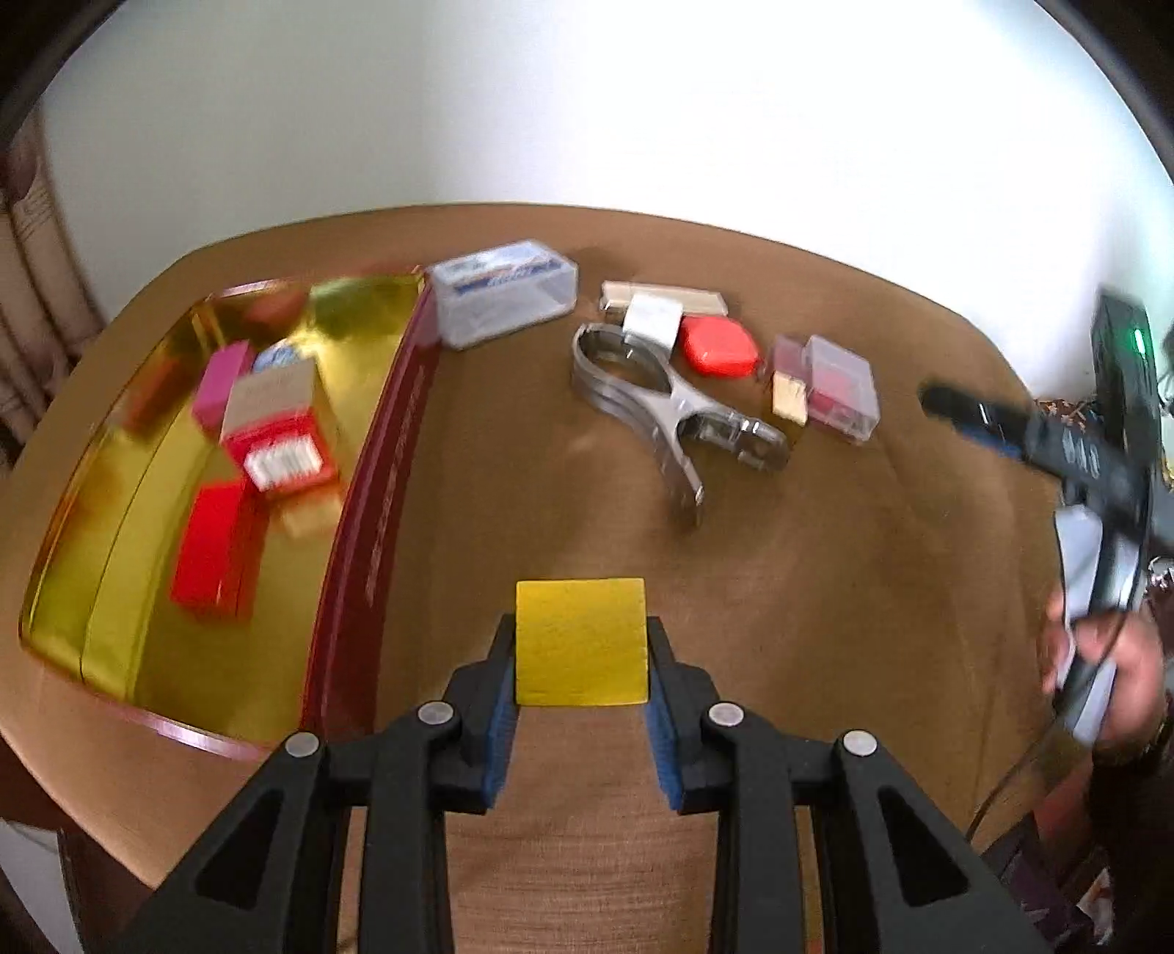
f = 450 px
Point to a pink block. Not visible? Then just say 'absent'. [219, 382]
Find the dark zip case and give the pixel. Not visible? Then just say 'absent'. absent
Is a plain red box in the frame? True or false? True
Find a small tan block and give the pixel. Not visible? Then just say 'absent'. [789, 396]
